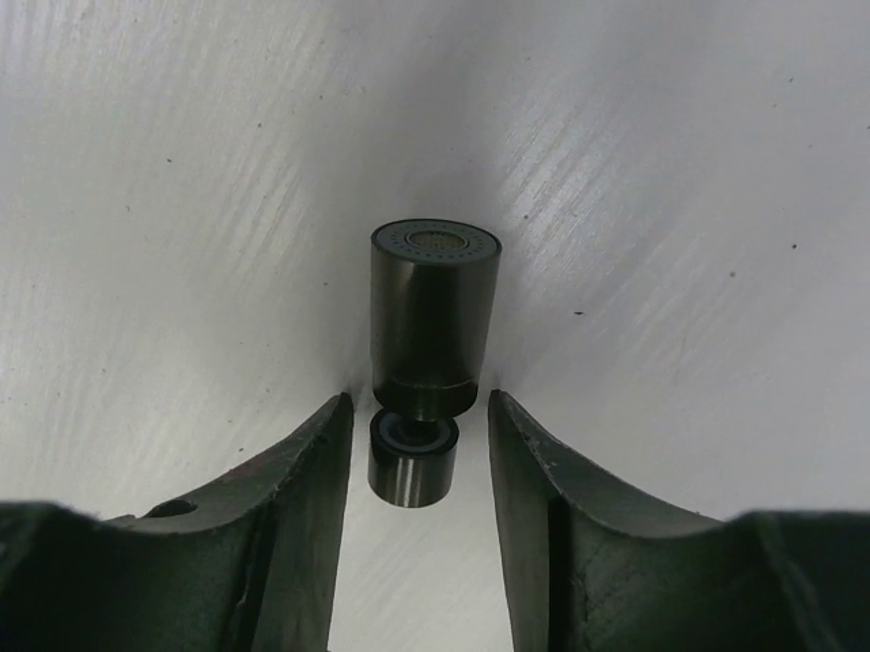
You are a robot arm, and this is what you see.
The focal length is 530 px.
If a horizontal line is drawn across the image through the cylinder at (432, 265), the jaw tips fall below it.
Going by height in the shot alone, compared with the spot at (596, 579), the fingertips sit higher.
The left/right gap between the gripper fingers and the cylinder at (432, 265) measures 0.3 centimetres to the right.
